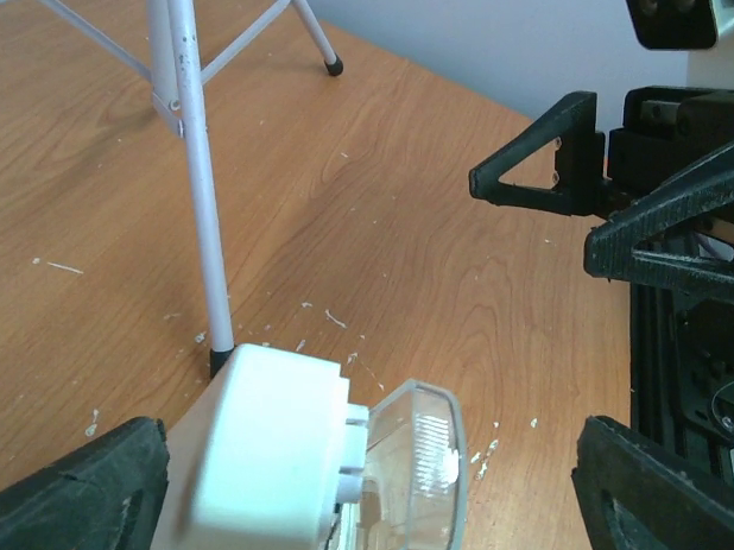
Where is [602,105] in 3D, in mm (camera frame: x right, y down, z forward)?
(311, -224, 611)

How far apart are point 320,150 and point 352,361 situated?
230 mm

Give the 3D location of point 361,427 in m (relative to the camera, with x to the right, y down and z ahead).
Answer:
(-0.001, 0.033, 0.102)

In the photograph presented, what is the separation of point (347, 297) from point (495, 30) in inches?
17.59

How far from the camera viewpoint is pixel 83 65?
1.458ft

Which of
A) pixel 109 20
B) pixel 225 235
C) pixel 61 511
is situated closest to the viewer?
pixel 61 511

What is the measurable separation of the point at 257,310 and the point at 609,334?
31.2 centimetres

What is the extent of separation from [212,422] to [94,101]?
17.12 inches

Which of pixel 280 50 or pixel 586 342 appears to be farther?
pixel 280 50

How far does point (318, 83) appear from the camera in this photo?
53.3 cm

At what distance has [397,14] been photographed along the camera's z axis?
0.63m

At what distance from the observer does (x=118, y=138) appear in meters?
0.40

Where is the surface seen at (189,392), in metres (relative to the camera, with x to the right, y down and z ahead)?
(-0.111, 0.074, 0.288)

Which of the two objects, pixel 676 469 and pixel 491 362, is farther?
pixel 491 362

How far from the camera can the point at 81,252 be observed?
1.065 feet

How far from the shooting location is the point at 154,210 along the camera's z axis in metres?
0.36

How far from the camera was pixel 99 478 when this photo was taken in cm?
7.2

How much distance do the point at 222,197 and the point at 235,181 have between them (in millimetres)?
24

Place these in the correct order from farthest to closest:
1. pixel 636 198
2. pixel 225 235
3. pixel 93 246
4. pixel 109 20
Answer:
pixel 109 20, pixel 225 235, pixel 93 246, pixel 636 198

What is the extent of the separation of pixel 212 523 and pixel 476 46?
664mm

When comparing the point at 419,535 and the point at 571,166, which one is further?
the point at 571,166

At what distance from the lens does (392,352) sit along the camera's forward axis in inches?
13.60

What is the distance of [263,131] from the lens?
45.7 centimetres
